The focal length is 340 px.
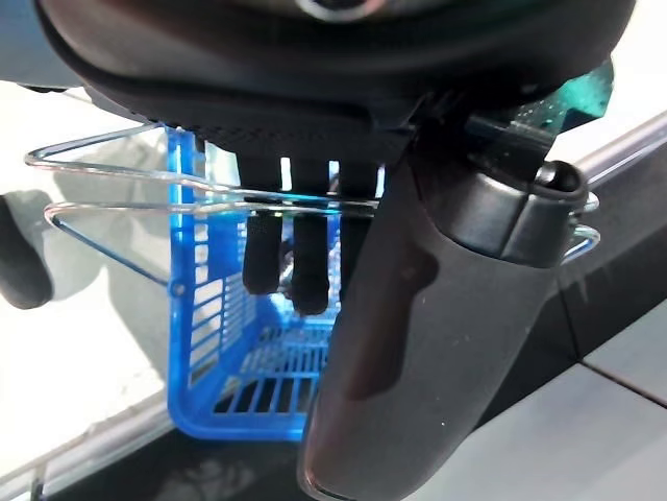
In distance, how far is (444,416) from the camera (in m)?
0.081

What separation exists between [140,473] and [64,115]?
52.8cm

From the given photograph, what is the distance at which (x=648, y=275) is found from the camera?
62.1 centimetres

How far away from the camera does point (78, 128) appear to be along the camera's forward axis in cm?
51.1

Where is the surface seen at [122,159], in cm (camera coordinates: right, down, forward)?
(-34.6, -13.9, 52.9)

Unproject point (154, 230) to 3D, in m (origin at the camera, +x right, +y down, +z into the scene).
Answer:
(-0.305, -0.029, 0.548)

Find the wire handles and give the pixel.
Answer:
(125, 207)

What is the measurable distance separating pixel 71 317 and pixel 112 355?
0.280 feet

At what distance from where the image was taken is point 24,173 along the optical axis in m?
0.502

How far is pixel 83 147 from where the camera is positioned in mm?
517

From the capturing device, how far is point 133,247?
1.788 ft

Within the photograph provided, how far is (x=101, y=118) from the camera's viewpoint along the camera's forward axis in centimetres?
51.7

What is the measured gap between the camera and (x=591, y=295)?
1.957 ft

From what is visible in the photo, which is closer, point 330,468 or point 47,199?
point 330,468

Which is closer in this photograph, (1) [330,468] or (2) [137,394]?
(1) [330,468]

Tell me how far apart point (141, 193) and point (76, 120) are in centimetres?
13.6

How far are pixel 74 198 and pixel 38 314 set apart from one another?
0.189 m
